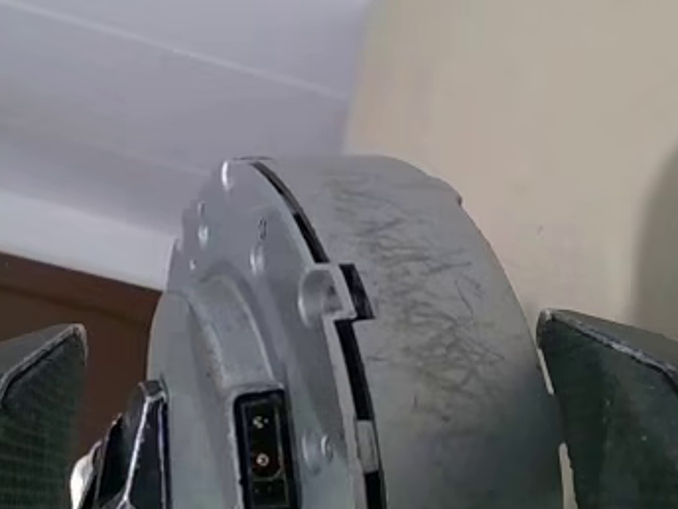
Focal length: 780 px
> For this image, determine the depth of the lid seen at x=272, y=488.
9.5 centimetres
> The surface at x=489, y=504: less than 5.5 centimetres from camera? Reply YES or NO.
NO
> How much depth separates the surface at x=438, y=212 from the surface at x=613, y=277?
16.8 centimetres
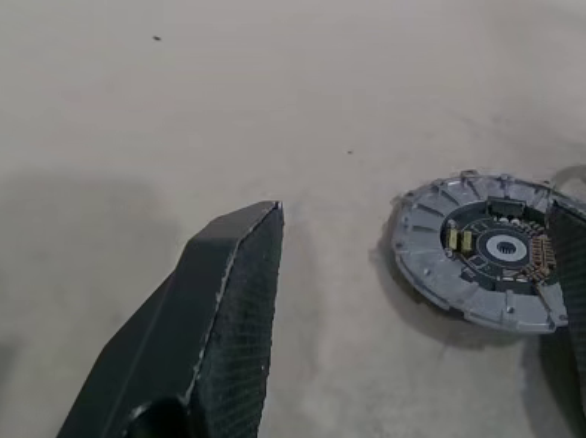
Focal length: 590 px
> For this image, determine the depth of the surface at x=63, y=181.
21.7 centimetres
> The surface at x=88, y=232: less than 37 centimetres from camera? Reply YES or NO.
YES
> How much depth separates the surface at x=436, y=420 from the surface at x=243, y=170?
5.7 centimetres
